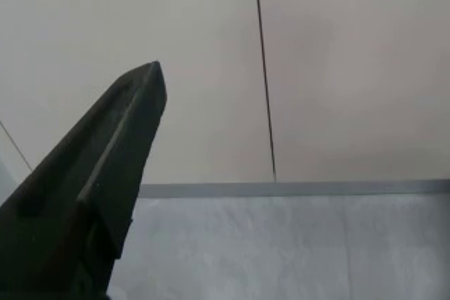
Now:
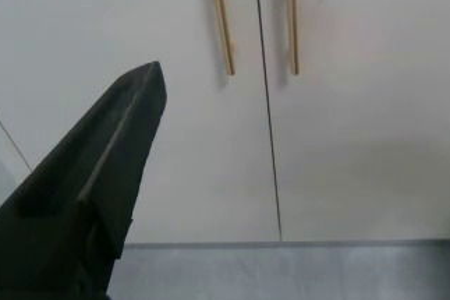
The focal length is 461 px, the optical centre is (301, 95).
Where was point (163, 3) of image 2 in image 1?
out of view
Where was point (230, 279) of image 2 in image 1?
[216, 229]
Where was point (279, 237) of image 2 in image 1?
[273, 178]
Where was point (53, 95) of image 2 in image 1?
out of view
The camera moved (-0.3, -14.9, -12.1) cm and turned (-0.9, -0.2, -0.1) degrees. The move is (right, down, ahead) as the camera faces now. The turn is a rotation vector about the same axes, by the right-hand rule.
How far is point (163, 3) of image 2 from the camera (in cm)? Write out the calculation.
Same point in image 1: out of view, so can't triangulate
Estimated depth ≈ 54.3 cm
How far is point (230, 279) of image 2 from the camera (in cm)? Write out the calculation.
Same point in image 1: (216, 229)
Lens distortion: small
Without the rotation = (216, 229) rotated by (0.9, 0.2, 0.1) degrees = (218, 221)
Disparity in y = 221 − 279 = -58 px
Pixels from centre = 221 − 95 = 126 px
Depth = (focal length × move down − pixels from centre × move ahead) ÷ disparity = (461 × (-14.9) − 126 × (-12.1)) ÷ (-58) = (-6868.9 − (-1524.6)) ÷ (-58) = -5344.3 ÷ (-58) = 92.1 cm
